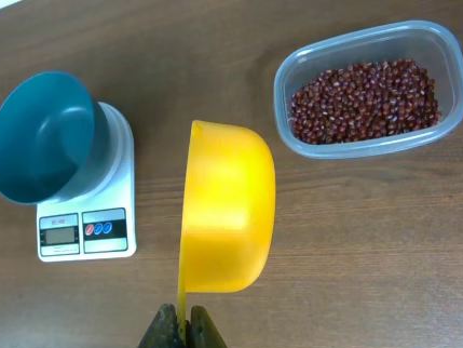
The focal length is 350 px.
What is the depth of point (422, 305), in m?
0.334
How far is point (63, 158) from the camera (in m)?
0.485
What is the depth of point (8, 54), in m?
0.631
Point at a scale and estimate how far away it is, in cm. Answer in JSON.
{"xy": [85, 225], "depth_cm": 47.0}
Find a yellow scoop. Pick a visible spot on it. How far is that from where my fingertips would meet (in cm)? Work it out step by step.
Where the fingertips would meet: pixel (186, 322), depth ≈ 9.5 cm
Yellow scoop: pixel (229, 176), depth ≈ 10.1 cm
Ahead = object depth − fingertip depth = 10.1 − 9.5 = 0.6 cm
Right of the fingertips ≈ 1.2 cm
Down from the fingertips ≈ -4.0 cm
Straight-line distance = √(ahead² + right² + down²) = √(0.6² + 1.2² + (-4.0)²) = 4.2 cm
